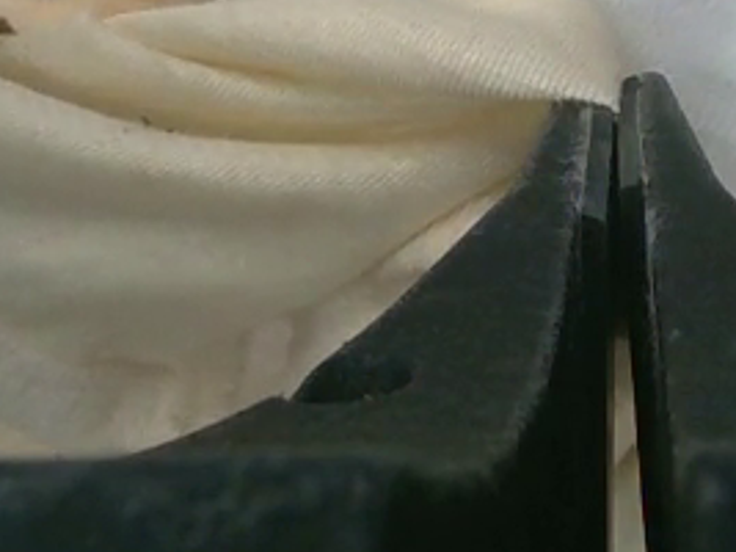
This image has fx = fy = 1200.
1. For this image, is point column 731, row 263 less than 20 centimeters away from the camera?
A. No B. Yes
B. Yes
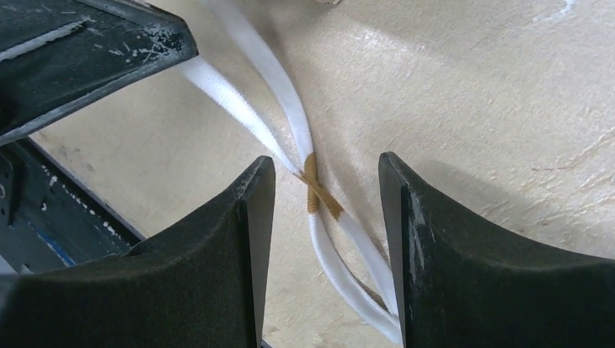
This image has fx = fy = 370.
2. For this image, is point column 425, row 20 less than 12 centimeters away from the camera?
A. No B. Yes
A. No
